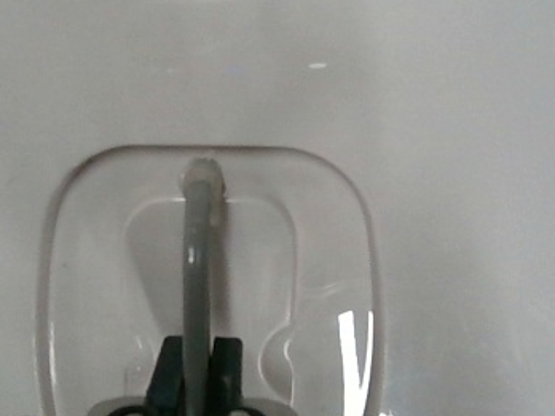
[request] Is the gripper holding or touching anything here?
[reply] The dark gripper fingers appear to be around the grey bar, though it's hard to tell whether they are touching it.
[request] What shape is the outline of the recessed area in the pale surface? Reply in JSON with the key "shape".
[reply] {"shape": "rounded square"}
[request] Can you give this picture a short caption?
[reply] Gripper at a recessed panel
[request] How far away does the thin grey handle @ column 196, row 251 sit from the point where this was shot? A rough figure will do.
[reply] 0.16 m
